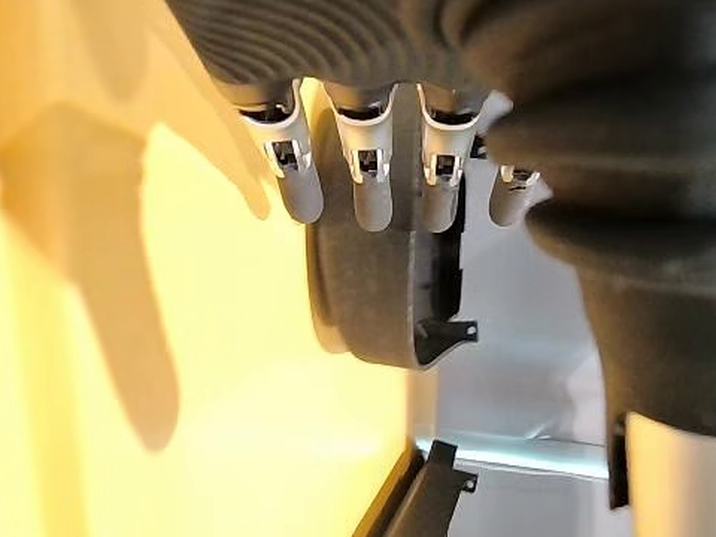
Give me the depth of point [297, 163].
It's roughly 126mm from the lens.
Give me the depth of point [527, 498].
It's roughly 807mm from the lens.
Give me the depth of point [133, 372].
It's roughly 111mm from the lens.
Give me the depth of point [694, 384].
It's roughly 45mm from the lens.
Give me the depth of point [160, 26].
It's roughly 114mm from the lens.
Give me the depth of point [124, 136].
It's roughly 106mm from the lens.
